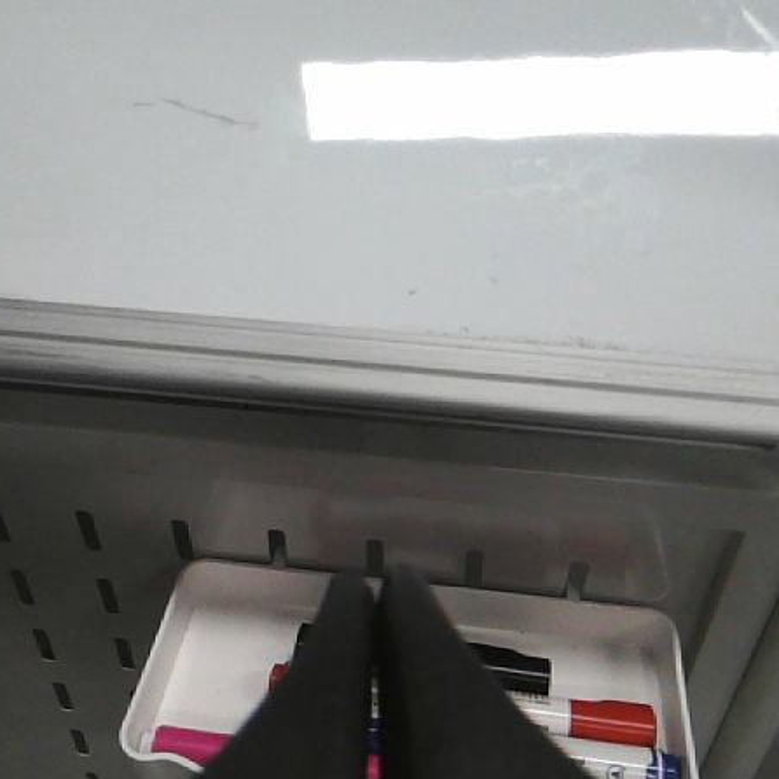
<question>Move the end effector until it points at the marker at (631, 769) — how far in each direction, sideways and vertical? A rough figure will do. Reply in plain English.</question>
<answer>Shift 9 centimeters right and 16 centimeters down.</answer>
<question>How far should the end effector advance along its axis to be level with the marker at (631, 769)? A rough figure will do. Reply in plain English.</question>
<answer>The marker at (631, 769): 14 centimeters.</answer>
